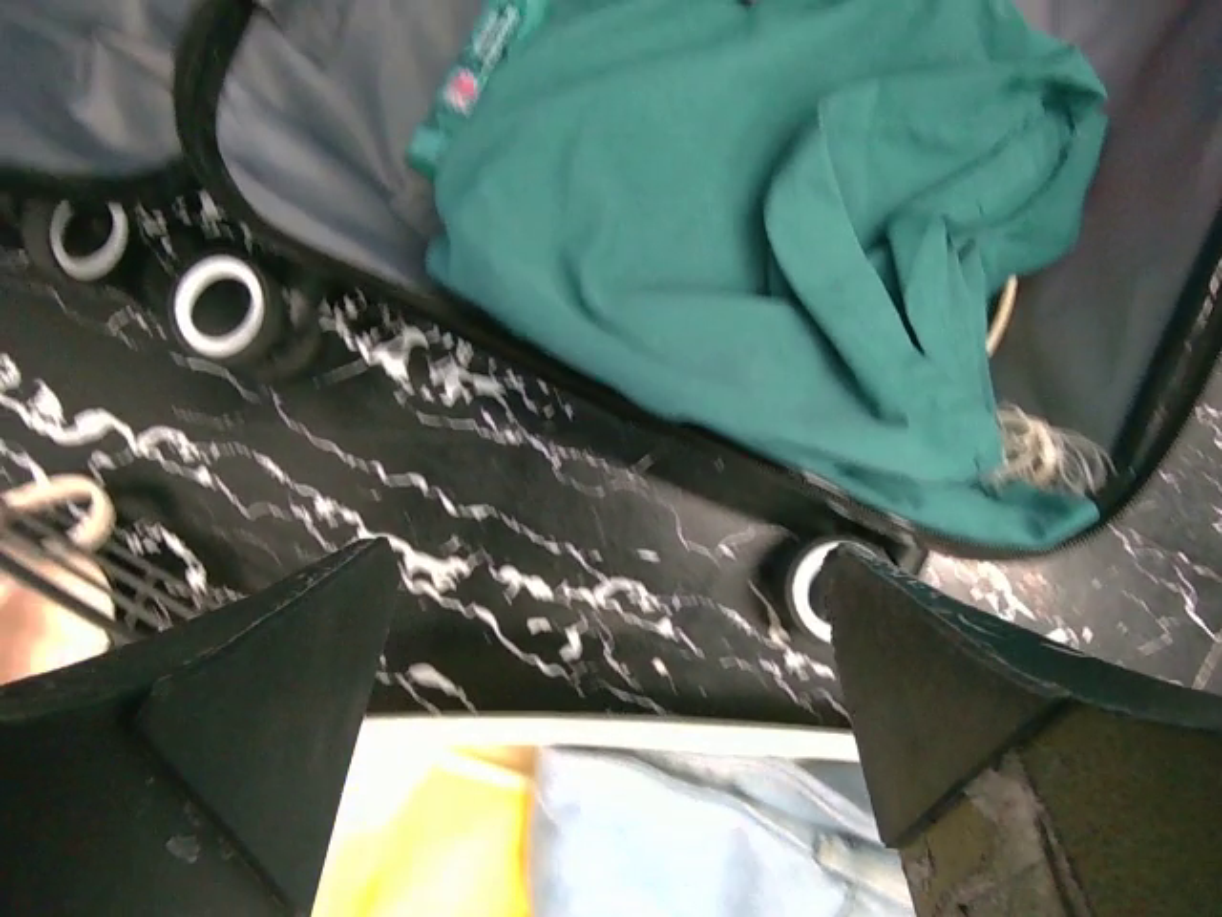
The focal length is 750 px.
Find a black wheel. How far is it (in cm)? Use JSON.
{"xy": [83, 243], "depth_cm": 37.8}
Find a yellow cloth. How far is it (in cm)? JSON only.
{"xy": [447, 858], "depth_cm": 35.3}
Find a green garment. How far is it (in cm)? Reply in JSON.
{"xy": [757, 214], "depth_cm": 28.4}
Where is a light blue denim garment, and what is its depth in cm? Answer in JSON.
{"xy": [642, 835], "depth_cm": 32.5}
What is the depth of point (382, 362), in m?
0.403
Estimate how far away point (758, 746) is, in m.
0.312
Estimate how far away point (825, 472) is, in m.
0.278
